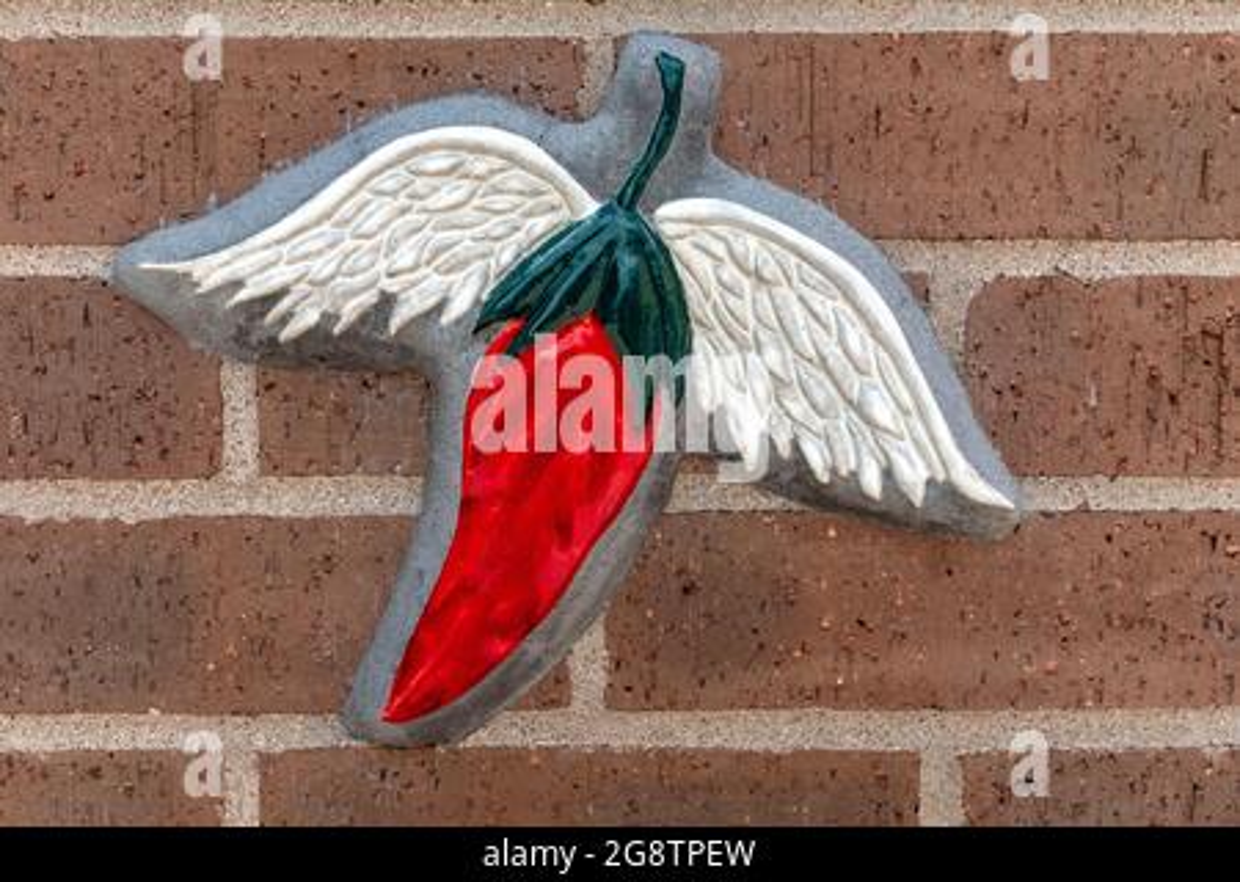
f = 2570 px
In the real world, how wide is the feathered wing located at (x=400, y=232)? 5.2 centimeters
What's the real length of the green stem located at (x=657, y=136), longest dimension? 4.6 centimeters
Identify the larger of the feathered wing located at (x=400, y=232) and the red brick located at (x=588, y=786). The red brick
